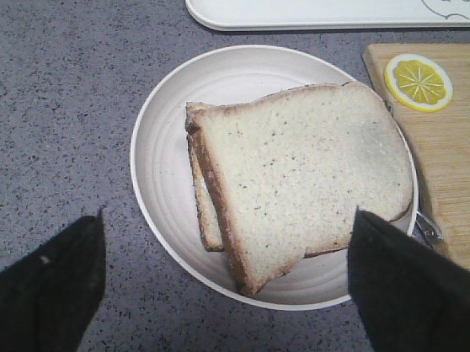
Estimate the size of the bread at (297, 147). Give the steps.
Actual span ≈ 10.3 cm
Edge pixels: (280, 92), (331, 250)
Span in pixels = √((331 − 280)² + (250 − 92)²) = 166 px
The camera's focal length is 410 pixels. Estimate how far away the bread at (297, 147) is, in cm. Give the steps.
Depth = focal length × actual span ÷ span in pixels = 410 × 10.3 ÷ 166 = 25.4 cm
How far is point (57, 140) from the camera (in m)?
0.293
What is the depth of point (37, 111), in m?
0.302
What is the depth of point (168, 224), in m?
0.266
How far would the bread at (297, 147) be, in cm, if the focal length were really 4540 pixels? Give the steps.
Depth = focal length × actual span ÷ span in pixels = 4540 × 10.3 ÷ 166 = 281.7 cm
